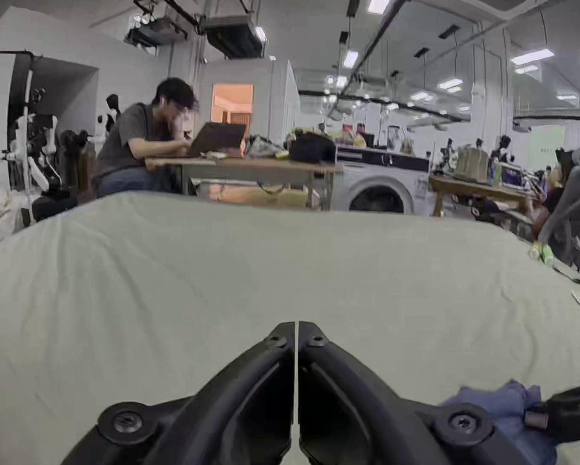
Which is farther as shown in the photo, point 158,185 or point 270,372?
point 158,185

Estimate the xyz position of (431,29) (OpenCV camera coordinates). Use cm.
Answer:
(428.7, -605.4, 464.3)

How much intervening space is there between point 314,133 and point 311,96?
7116 mm

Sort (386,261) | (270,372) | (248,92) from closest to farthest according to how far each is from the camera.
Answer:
(270,372) < (386,261) < (248,92)

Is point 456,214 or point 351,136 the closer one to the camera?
point 351,136

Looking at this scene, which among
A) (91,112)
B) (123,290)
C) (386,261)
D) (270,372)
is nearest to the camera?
(270,372)

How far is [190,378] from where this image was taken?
23.1 cm

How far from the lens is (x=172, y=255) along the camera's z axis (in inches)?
19.55

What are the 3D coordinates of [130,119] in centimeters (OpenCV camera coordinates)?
(-87.8, -60.5, 103.2)

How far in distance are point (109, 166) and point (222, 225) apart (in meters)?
0.965

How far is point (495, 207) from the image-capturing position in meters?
3.085

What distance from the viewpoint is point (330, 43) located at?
5.942 m

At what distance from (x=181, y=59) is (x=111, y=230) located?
20.136ft

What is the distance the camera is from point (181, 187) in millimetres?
1369

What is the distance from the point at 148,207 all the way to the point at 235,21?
5.039 m

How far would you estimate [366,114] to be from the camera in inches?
282.82

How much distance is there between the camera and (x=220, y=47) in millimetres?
4299

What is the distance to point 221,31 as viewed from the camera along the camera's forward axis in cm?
373.1

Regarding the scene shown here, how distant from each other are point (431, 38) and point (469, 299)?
8.949 metres

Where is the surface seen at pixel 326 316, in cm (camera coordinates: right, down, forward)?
(5.8, 13.3, 36.4)

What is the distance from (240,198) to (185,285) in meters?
1.279

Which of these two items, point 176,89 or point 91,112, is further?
point 91,112

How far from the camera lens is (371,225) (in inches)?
33.46
